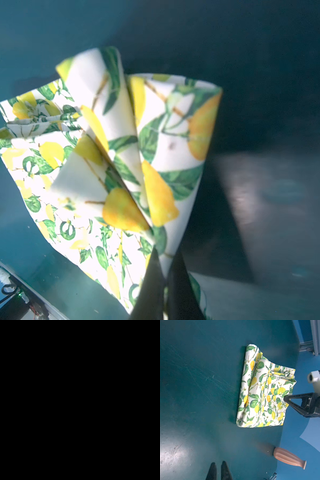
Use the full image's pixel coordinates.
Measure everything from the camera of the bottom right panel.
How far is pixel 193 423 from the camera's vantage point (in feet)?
0.56

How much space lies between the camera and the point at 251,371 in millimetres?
270

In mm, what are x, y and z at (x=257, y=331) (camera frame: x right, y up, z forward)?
(42, 166, 299)

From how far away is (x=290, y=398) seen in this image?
398 mm

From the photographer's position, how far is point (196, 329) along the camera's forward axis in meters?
0.15

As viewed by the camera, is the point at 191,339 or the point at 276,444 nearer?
the point at 191,339

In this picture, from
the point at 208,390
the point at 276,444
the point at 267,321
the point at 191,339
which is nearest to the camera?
the point at 191,339

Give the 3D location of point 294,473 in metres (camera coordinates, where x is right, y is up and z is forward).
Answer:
(0.294, -0.389, 0.661)

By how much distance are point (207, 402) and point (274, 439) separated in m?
0.47

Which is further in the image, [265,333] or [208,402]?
[265,333]

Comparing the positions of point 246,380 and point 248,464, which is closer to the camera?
point 246,380

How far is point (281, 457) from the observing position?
0.55 meters

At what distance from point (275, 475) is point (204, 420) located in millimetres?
692

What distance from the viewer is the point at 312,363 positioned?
2.171ft

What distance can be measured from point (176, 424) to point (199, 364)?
97mm

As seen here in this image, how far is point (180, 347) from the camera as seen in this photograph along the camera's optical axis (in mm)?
138

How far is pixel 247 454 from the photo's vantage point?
34.8cm

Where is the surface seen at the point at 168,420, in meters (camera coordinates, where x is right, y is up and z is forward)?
(-0.103, -0.028, 0.135)

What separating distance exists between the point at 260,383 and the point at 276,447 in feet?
1.50

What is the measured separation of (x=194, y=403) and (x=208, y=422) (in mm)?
50

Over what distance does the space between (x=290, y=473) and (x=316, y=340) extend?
25.44 inches

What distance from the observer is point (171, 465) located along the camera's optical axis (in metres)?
0.15

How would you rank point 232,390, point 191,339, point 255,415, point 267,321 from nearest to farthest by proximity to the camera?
point 191,339
point 232,390
point 255,415
point 267,321
